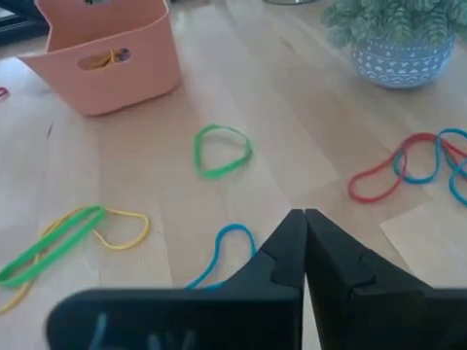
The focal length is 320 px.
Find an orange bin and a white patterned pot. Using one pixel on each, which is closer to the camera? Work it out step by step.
Orange bin: at (88, 20), depth: about 42.8 cm
White patterned pot: at (399, 66), depth: about 27.9 cm
Depths: 27.9 < 42.8
Closer: white patterned pot
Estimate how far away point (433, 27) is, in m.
0.23
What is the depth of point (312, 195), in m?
0.24
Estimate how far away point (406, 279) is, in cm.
6.1
